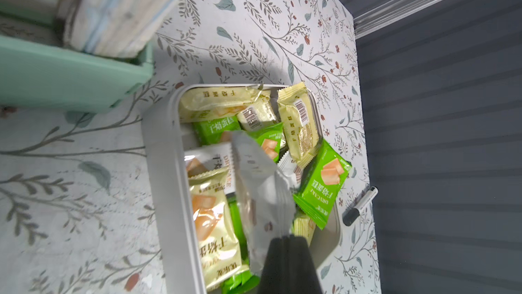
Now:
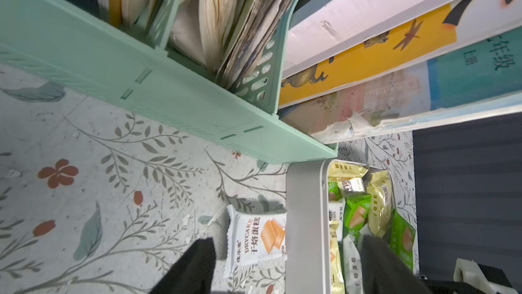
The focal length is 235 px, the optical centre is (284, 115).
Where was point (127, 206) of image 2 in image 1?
out of view
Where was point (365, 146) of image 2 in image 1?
[288, 65]
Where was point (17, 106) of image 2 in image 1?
out of view
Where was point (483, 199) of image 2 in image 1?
[429, 97]
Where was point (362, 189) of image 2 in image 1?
[272, 116]
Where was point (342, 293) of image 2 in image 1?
[236, 256]
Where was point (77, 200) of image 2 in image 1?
out of view
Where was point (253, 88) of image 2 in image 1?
out of view
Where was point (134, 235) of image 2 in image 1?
out of view
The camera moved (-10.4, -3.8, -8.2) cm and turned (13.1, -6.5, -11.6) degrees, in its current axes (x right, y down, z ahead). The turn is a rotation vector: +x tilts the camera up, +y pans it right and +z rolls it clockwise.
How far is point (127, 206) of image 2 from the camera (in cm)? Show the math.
Same point in image 1: out of view, so can't triangulate
Estimated depth ~ 16.9 cm
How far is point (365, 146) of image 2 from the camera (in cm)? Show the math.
Same point in image 1: (288, 65)
Lens distortion: small
Without the rotation = (288, 65) rotated by (-13.1, 6.5, 11.6) degrees = (319, 123)
Disparity in x = 319 - 365 = -46 px
Pixels from centre = 319 - 284 = 35 px
Depth = (focal length * move right - pixels from centre * move ahead) / disparity = (235 * (-10.4) - 35 * (-8.2)) / (-46) = (-2444 - (-287)) / (-46) = -2157 / (-46) = 46.9 cm
